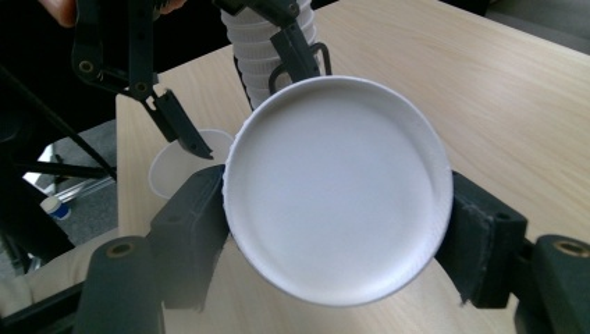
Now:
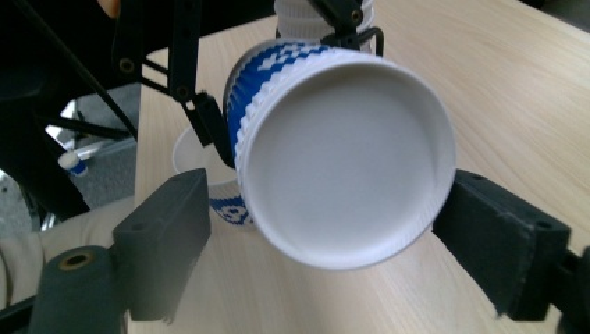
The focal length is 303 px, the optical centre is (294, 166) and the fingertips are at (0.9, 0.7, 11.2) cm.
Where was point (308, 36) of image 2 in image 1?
[264, 57]
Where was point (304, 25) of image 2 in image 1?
[258, 48]
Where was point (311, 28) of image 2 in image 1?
[265, 49]
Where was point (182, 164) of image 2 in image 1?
[162, 186]
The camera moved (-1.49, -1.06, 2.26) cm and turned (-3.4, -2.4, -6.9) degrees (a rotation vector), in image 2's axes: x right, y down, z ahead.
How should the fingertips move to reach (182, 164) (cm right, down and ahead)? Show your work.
In image 1: (162, 186)
Lens distortion: small, but the shift is too small to rely on once the turn is undone
Depth: about 23.8 cm
Right of the camera = (x - centre x) * depth / focal length = (182 - 294) * 23.8 / 303 = -8.8 cm
Down from the camera = (y - centre y) * depth / focal length = (164 - 166) * 23.8 / 303 = -0.2 cm
From the fingertips = (right, down, depth) - fingertips = (-8.8, -0.2, 23.8) - (0.9, 0.7, 11.2) = (-9.7, -0.9, 12.6) cm
Would closing now pinch that exact spot? no
